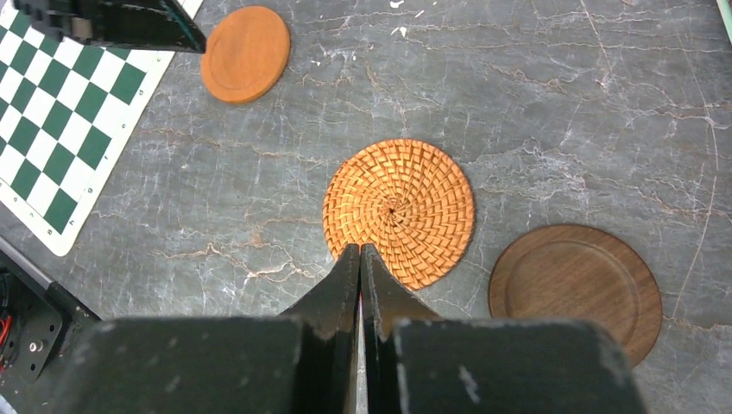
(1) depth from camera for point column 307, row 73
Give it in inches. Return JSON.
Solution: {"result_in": 12.1}
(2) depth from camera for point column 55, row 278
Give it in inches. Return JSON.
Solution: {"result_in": 14.5}
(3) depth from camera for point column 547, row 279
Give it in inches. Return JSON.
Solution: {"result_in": 8.7}
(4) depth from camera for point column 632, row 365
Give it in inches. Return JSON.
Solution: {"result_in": 7.9}
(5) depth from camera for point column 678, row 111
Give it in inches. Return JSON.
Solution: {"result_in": 8.5}
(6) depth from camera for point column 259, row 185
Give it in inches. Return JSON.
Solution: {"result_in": 12.0}
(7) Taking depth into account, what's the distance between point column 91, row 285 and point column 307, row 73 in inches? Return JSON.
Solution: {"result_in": 11.2}
